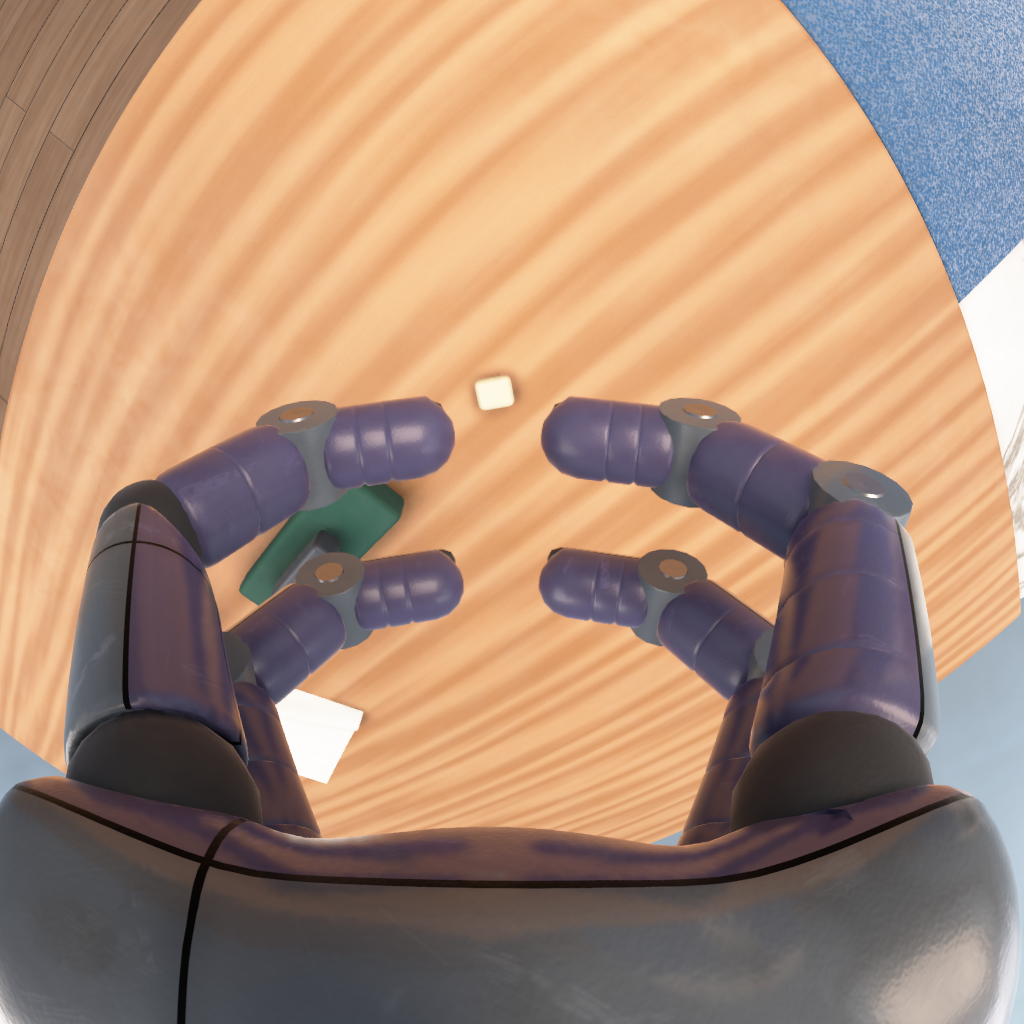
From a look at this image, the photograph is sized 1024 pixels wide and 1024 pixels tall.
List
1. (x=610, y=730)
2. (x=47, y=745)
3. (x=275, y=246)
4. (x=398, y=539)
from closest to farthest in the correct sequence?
(x=275, y=246)
(x=398, y=539)
(x=610, y=730)
(x=47, y=745)

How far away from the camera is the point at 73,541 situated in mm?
374

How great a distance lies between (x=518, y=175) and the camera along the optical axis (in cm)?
24.7

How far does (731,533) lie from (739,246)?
209 mm

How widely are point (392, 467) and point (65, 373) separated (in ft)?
1.206

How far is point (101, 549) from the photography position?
65 millimetres

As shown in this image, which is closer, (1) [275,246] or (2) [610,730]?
(1) [275,246]

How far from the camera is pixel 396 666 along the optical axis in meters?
0.453

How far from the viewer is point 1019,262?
25.4 centimetres

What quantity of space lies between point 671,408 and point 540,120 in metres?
0.220

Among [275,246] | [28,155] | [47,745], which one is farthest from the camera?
[28,155]

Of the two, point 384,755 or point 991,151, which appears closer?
point 991,151

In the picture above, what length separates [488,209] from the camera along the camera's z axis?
10.12 inches

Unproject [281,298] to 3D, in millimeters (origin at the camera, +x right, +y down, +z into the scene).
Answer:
(-138, -127, 279)

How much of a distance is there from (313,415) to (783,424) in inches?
12.65

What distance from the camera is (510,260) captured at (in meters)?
0.273

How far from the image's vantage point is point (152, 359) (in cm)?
29.2

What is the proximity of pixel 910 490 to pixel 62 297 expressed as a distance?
0.677 meters

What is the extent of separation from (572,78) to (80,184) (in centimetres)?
125.7

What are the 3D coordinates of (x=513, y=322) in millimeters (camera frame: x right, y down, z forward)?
(1, -110, 293)

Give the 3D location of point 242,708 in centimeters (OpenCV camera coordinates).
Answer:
(-5.5, 4.0, 9.4)

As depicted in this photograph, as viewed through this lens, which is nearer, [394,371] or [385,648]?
[394,371]

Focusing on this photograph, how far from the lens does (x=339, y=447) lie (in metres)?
0.108
